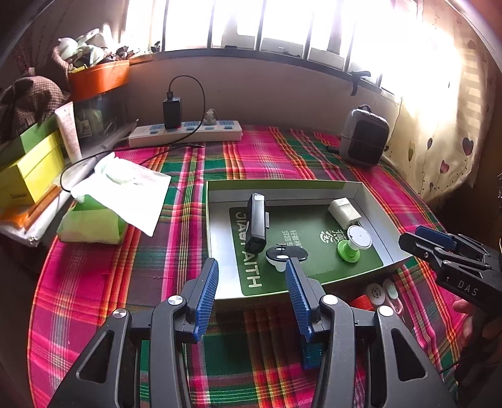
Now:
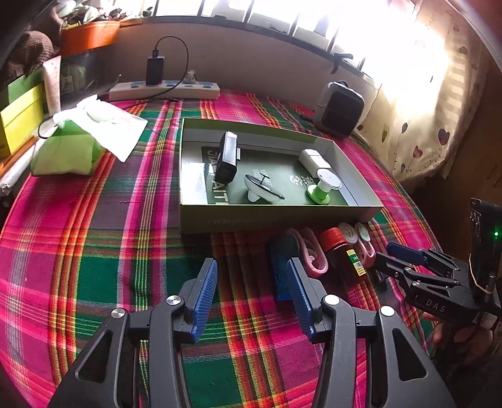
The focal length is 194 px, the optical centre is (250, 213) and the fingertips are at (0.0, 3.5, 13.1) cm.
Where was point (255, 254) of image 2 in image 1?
[285, 328]
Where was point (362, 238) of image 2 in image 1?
[390, 297]
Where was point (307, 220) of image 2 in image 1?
[337, 287]
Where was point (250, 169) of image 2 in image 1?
[280, 231]
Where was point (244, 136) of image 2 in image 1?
[272, 192]
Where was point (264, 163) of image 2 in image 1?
[293, 221]
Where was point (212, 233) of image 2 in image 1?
[245, 311]
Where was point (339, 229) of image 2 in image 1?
[367, 295]
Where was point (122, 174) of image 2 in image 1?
[151, 244]
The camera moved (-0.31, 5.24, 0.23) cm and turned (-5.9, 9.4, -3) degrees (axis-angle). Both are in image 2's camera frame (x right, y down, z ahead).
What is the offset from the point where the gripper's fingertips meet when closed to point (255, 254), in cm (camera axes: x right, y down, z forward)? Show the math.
Same point in image 1: (285, 328)
Lens distortion: too large to triangulate
Depth by eye ≈ 16.0 cm
Right of the camera = (x − centre x) × depth / focal length = (255 − 250) × 16.0 / 194 = 0.4 cm
Down from the camera = (y − centre y) × depth / focal length = (254 − 213) × 16.0 / 194 = 3.4 cm
From the fingertips = (right, down, depth) − fingertips = (0.4, 3.4, 16.0) − (0.0, 3.5, 13.1) = (0.4, -0.1, 2.9) cm
If I closed now, would that point be between the fingertips? no
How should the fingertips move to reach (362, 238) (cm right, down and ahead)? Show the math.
Same point in image 1: (390, 297)
Lens distortion: too large to triangulate
Depth by eye ≈ 18.1 cm
Right of the camera ≈ 12.0 cm
Down from the camera ≈ 2.8 cm
From the fingertips = (right, down, depth) − fingertips = (12.0, 2.8, 18.1) − (0.0, 3.5, 13.1) = (12.0, -0.7, 5.0) cm
If I closed now, would that point be between the fingertips? no
